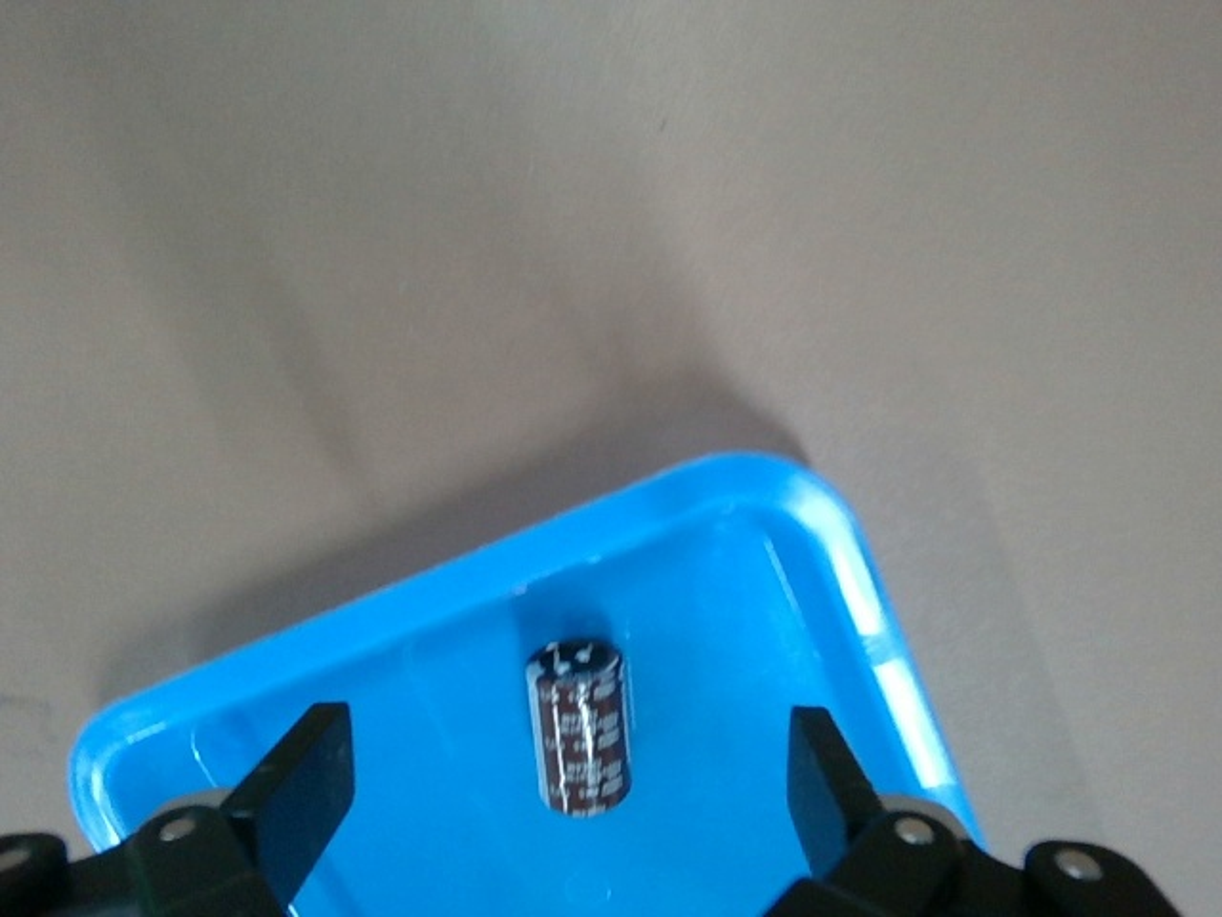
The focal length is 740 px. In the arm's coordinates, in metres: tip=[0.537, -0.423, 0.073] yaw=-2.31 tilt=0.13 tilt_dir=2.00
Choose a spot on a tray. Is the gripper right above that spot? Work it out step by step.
Tray: pixel (764, 575)
Where the gripper would land: (597, 609)
Offset right in the picture: about 0.053 m
Offset up in the picture: about 0.012 m
Picture right, in the arm's axes = (cos(yaw), sin(yaw)) = (cos(-2.31), sin(-2.31)) = (-0.674, -0.739)
Picture up, in the arm's axes = (-sin(yaw), cos(yaw)) = (0.739, -0.674)
Move = offset right * picture right + offset up * picture up = 0.053 * (-0.674, -0.739) + 0.012 * (0.739, -0.674) = (-0.027, -0.047) m
Target = tip + move = (0.537, -0.423) + (-0.027, -0.047) = (0.510, -0.470) m
Length of the move = sqrt((-0.027)^2 + (-0.047)^2) = 0.054 m
Lined up (within 0.02 m)? 0.054 >= 0.02, so no
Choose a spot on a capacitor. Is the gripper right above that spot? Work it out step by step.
Capacitor: pixel (583, 728)
Where the gripper would land: (597, 609)
Offset right in the picture: about -0.003 m
Offset up in the picture: about -0.026 m
Picture right, in the arm's axes = (cos(yaw), sin(yaw)) = (cos(-2.31), sin(-2.31)) = (-0.674, -0.739)
Picture up, in the arm's axes = (-sin(yaw), cos(yaw)) = (0.739, -0.674)
Move = offset right * picture right + offset up * picture up = -0.003 * (-0.674, -0.739) + (-0.026) * (0.739, -0.674) = (-0.017, 0.020) m
Target = tip + move = (0.537, -0.423) + (-0.017, 0.020) = (0.520, -0.403) m
Length of the move = sqrt((-0.017)^2 + 0.020^2) = 0.026 m
Lined up (within 0.02 m)? 0.026 >= 0.02, so no
